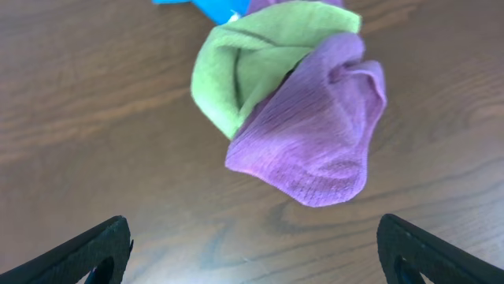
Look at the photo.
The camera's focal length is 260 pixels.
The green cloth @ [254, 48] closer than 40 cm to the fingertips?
yes
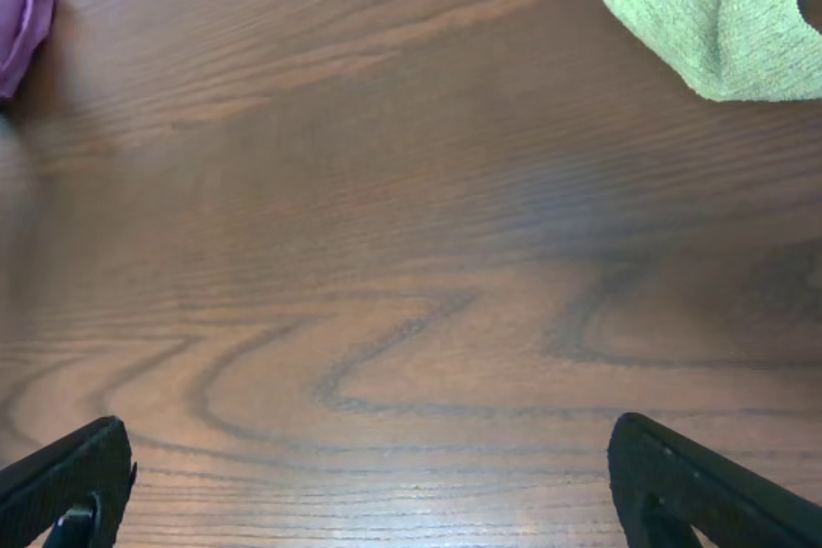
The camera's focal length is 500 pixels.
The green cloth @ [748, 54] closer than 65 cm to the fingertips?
yes
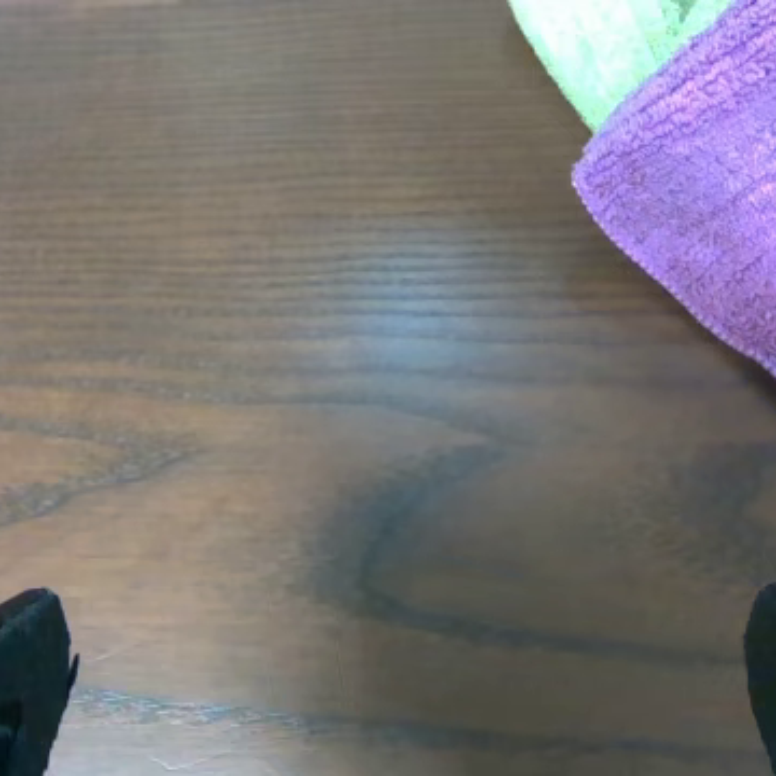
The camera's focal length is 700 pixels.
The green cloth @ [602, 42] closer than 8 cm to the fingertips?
no
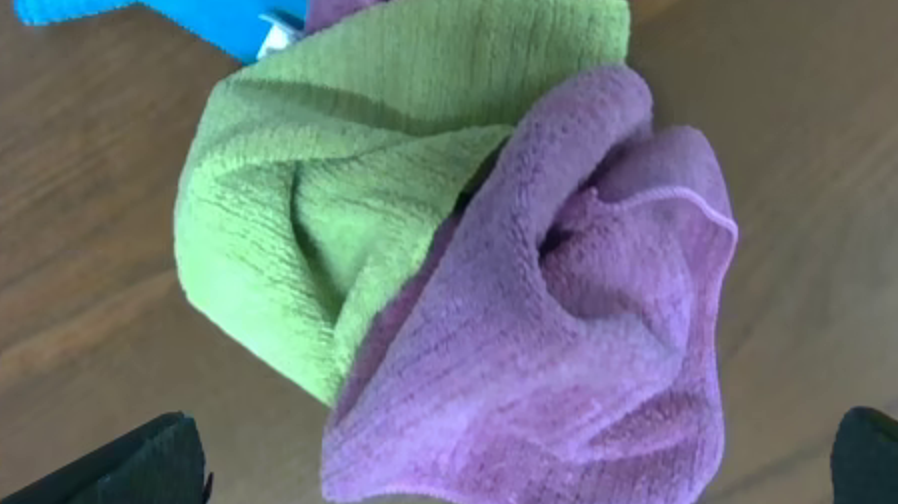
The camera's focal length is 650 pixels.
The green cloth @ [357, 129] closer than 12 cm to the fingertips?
no
